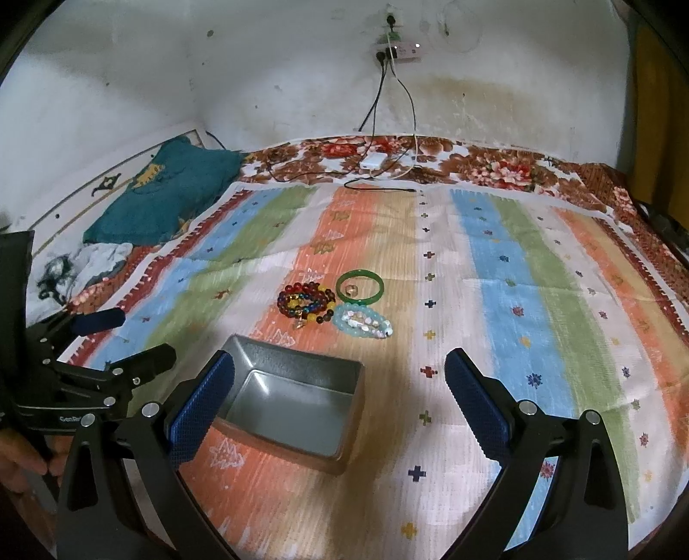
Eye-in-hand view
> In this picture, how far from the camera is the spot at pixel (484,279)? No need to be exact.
379 millimetres
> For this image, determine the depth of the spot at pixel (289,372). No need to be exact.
267 millimetres
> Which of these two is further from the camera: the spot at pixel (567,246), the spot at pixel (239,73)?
the spot at pixel (239,73)
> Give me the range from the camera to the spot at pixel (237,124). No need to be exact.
1029 millimetres
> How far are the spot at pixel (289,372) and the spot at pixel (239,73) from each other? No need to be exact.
1257 millimetres
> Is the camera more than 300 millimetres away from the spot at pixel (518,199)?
yep
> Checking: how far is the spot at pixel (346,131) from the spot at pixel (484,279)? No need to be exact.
880 millimetres
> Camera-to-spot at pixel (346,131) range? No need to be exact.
976 millimetres
